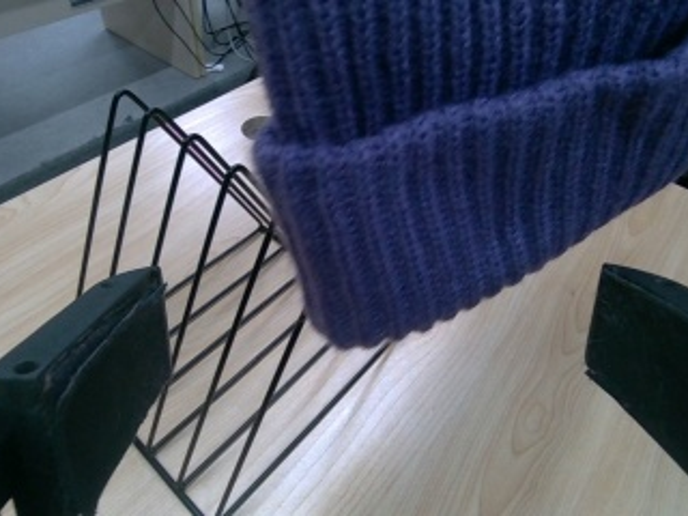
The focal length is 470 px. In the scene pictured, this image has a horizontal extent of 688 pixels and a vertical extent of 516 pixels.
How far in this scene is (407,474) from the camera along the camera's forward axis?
298 mm

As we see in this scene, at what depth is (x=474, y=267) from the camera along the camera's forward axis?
0.089 metres

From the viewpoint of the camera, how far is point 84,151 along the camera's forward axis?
132.1cm

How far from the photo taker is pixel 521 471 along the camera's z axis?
0.306m

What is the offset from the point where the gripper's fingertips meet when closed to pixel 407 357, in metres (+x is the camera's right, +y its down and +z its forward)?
(0.041, 0.069, 0.240)

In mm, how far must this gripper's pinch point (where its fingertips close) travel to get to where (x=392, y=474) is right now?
228

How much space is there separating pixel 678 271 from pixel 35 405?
51.5 centimetres

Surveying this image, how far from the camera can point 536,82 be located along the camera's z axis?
77 millimetres

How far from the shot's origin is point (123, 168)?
456 mm

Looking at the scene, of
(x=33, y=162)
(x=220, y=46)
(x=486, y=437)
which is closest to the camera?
(x=486, y=437)

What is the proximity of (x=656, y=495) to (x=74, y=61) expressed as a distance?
6.462 ft

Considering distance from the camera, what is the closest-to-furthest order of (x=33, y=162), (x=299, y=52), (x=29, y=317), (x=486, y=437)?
(x=299, y=52) → (x=486, y=437) → (x=29, y=317) → (x=33, y=162)

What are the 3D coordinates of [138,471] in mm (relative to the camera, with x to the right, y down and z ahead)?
(-127, 133, 282)

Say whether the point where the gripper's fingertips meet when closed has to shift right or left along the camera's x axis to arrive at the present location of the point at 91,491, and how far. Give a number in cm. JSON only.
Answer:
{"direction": "left", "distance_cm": 4.6}

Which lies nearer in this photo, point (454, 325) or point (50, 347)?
point (50, 347)

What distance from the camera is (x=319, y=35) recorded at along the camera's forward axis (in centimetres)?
6.7

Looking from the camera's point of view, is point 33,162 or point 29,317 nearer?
point 29,317

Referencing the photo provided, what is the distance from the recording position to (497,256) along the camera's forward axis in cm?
9.0

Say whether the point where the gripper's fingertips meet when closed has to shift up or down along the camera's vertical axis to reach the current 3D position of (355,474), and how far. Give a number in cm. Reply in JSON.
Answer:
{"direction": "down", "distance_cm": 13.1}

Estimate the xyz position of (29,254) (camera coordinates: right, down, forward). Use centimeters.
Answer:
(-26.5, -0.3, 37.8)

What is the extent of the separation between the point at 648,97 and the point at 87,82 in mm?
1829

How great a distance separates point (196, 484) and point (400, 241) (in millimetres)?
263

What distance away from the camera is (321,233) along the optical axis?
8.1 cm

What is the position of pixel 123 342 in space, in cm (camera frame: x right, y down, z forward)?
(-3.9, 1.5, 8.1)

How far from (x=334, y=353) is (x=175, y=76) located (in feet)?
5.188

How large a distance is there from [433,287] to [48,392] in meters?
0.065
